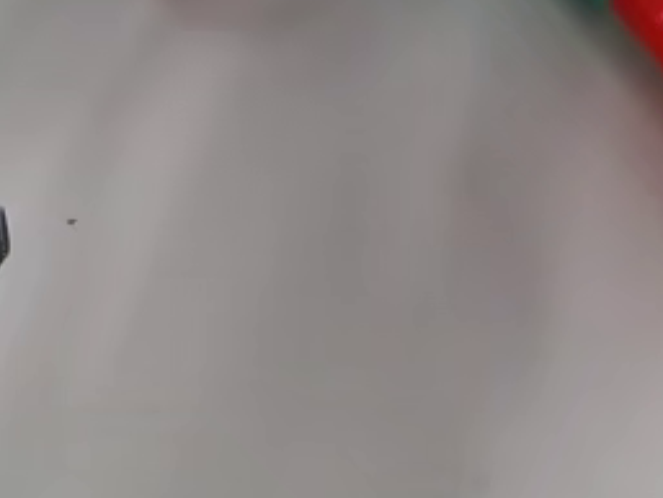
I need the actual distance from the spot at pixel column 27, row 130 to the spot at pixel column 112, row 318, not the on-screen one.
Looks like 5.4 cm.

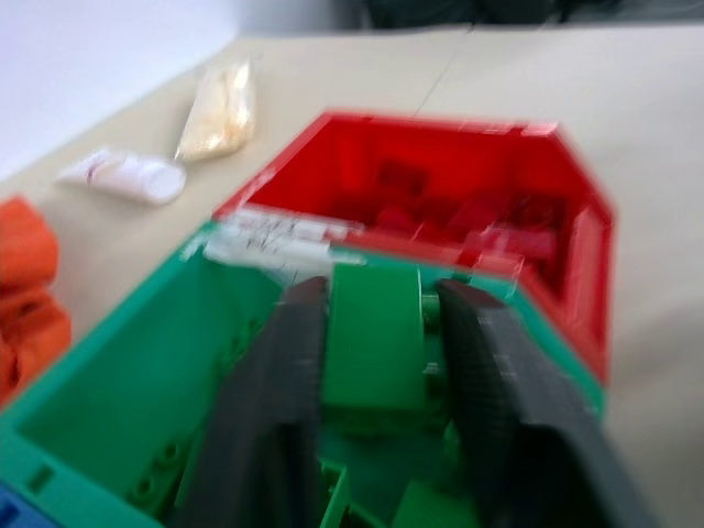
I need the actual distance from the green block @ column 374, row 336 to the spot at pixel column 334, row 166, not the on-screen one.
Looks like 21.0 cm.

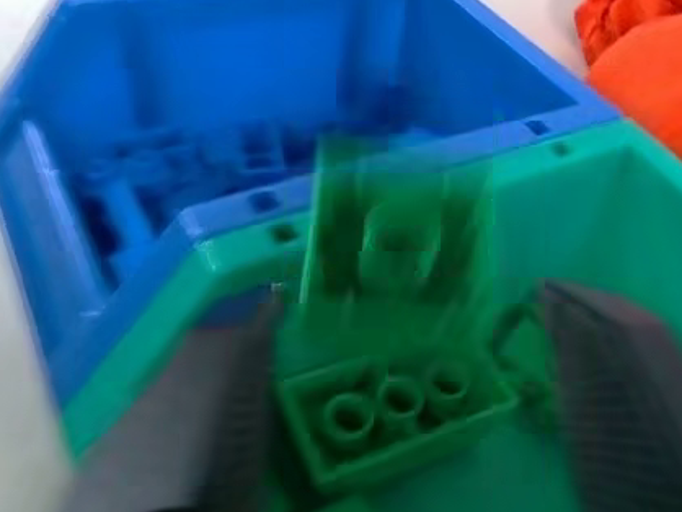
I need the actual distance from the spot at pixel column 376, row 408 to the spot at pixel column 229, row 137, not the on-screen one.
Looks like 13.1 cm.

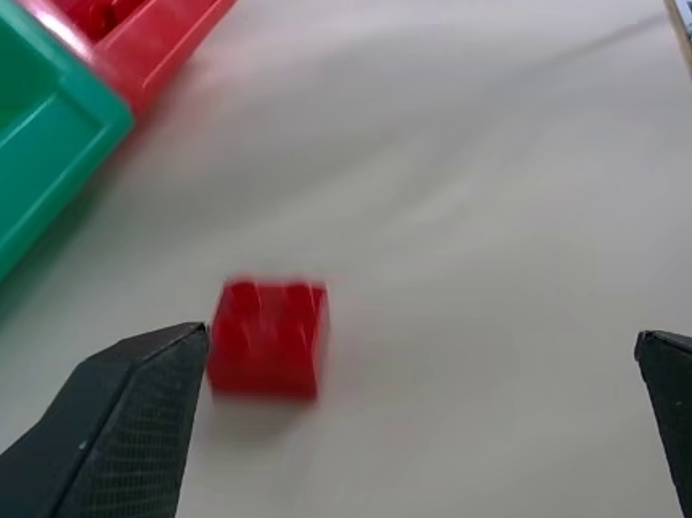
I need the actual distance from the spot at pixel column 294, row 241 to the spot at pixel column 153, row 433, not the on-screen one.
Looks like 15.9 cm.

